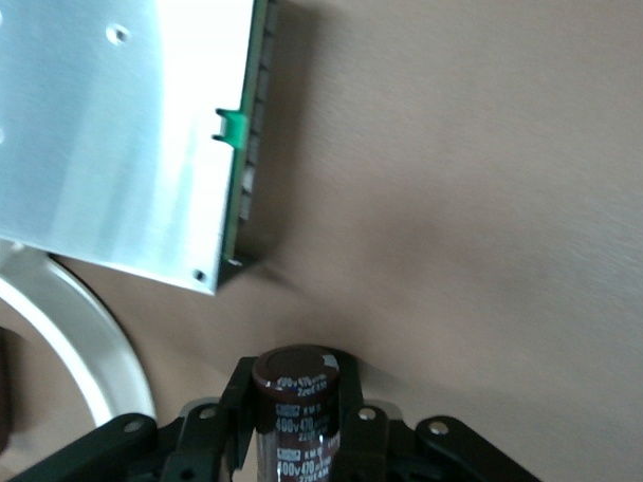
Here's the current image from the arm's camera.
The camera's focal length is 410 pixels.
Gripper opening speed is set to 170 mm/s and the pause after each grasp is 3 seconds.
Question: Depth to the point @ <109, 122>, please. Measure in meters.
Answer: 0.12 meters

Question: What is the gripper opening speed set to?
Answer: 170 mm/s

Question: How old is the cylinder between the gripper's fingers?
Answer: I can't tell its age from the photo.

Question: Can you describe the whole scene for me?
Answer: A black gripper at the bottom of the view has a dark cylindrical capacitor with white printing between its fingers. At the upper left is a shiny silver, box-like metal object with a bit of green on its edge, and below it is a curved silver piece. They are on a plain beige-brown surface.

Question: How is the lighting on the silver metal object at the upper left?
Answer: Light reflects off it strongly, leaving a bright white glare on part of its surface.

